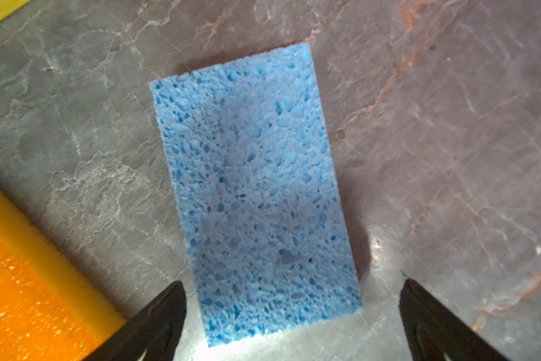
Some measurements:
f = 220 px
How far do the fingertips need to slide left or right to match up with the orange-topped sponge?
About 11.3 centimetres to the left, I think.
image from the wrist: is it up or down to get on the orange-topped sponge
Looks like down.
